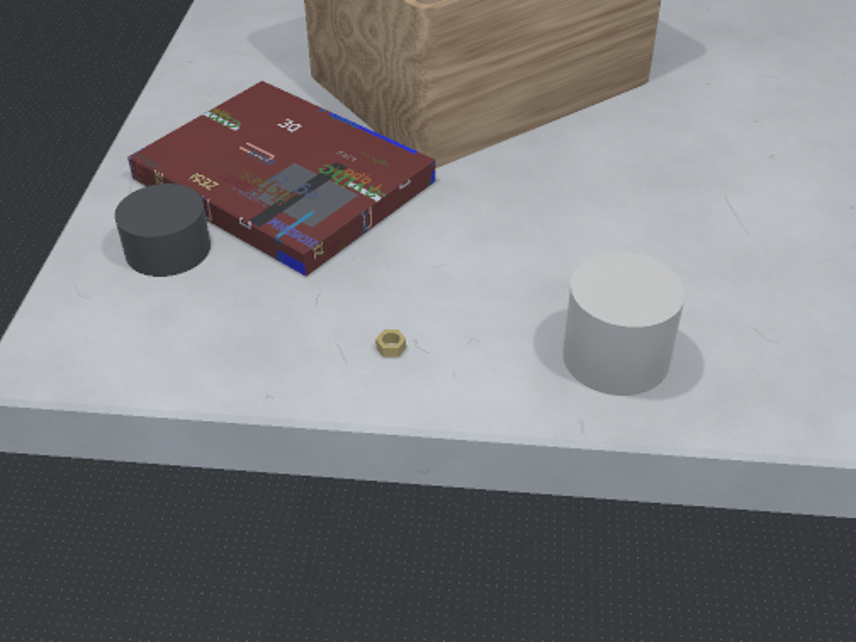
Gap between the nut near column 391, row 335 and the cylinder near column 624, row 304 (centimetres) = 5.7 centimetres
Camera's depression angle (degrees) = 43°
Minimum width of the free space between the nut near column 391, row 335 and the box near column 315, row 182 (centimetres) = 4.7 centimetres
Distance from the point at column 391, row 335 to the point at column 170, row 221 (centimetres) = 10.0 centimetres
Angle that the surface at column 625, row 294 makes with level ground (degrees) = 0°
